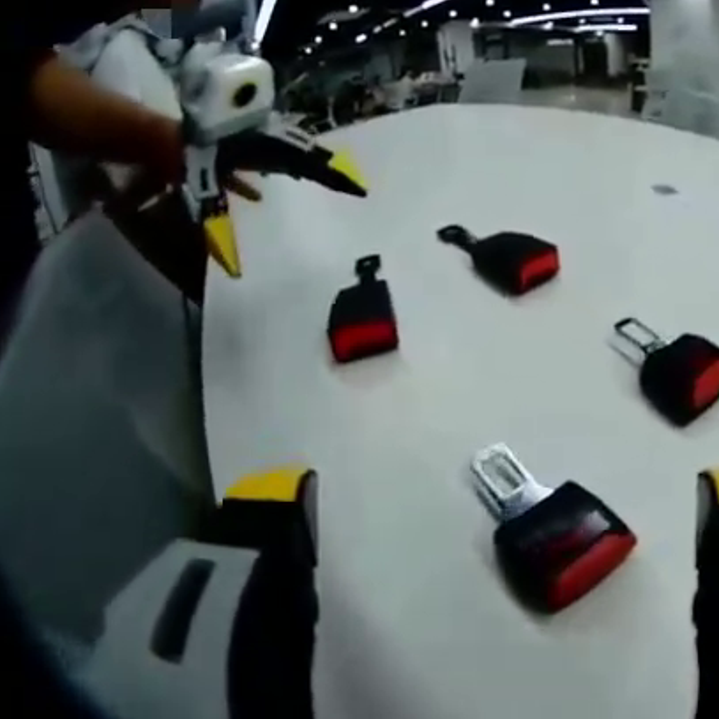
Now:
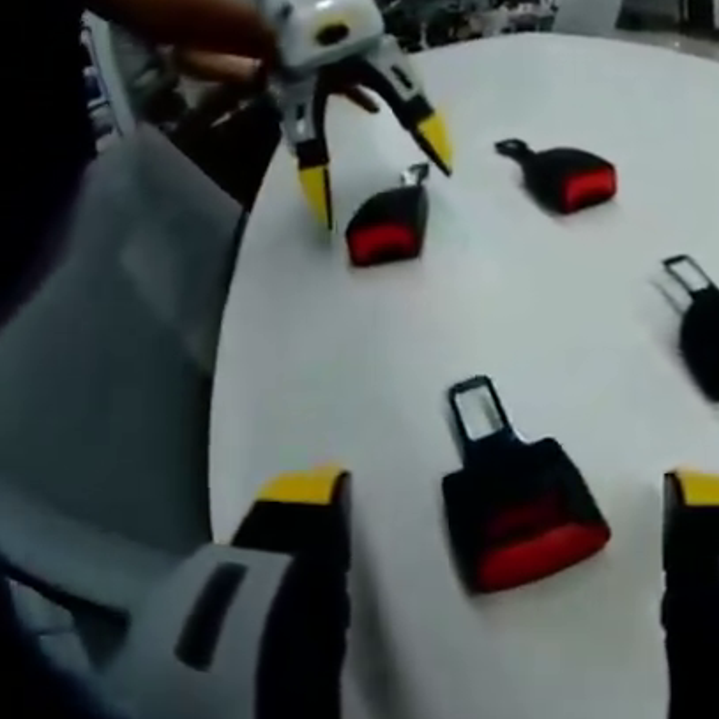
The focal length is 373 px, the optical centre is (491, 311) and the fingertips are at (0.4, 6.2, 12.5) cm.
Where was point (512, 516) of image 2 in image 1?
[562, 545]
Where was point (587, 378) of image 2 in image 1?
[576, 432]
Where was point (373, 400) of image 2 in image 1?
[394, 482]
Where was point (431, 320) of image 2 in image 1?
[426, 404]
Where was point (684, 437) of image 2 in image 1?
[664, 461]
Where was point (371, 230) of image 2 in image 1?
[351, 328]
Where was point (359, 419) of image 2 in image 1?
[386, 501]
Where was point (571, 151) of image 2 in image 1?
[514, 235]
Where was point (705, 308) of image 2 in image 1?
[657, 358]
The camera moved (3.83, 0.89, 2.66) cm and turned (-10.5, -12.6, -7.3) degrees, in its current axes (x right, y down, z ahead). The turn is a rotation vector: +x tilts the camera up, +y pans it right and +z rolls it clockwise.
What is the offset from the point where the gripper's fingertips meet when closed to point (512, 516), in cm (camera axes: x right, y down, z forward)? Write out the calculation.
Match in image 1: (562, 545)
Lens distortion: large, but it has little effect on this depth
Without the rotation = (562, 545) rotated by (10.5, 12.6, 7.3) degrees = (615, 480)
Parallax in x = 615 − 512 = 103 px
Pixels from centre = 615 − 491 = 124 px
Depth = (focal length × move right − pixels from centre × move ahead) ÷ parallax = (373 × 3.83 − 124 × 2.66) ÷ 103 = (1428.59 − 329.84) ÷ 103 = 1098.75 ÷ 103 = 10.7 cm
Right of the camera ≈ 0.7 cm
Down from the camera ≈ 6.6 cm
From the fingertips = (right, down, depth) − fingertips = (0.7, 6.6, 10.7) − (0.4, 6.2, 12.5) = (0.3, 0.4, -1.8) cm
Would the fingertips close on that exact spot? yes
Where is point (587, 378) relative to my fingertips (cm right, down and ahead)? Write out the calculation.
Match in image 1: (576, 432)
Lens distortion: small
Without the rotation = (576, 432) rotated by (10.5, 12.6, 7.3) degrees = (649, 381)
Parallax in x = 649 − 587 = 62 px
Pixels from centre = 649 − 491 = 158 px
Depth = (focal length × move right − pixels from centre × move ahead) ÷ parallax = (373 × 3.83 − 158 × 2.66) ÷ 62 = (1428.59 − 420.28) ÷ 62 = 1008.31 ÷ 62 = 16.3 cm
Right of the camera = (x − centre x) × depth ÷ focal length = (587 − 491) × 16.3 ÷ 373 = 4.2 cm
Down from the camera = (y − centre y) × depth ÷ focal length = (378 − 311) × 16.3 ÷ 373 = 2.9 cm
From the fingertips = (right, down, depth) − fingertips = (4.2, 2.9, 16.3) − (0.4, 6.2, 12.5) = (3.8, -3.3, 3.8) cm
Would the fingertips close on that exact spot? no
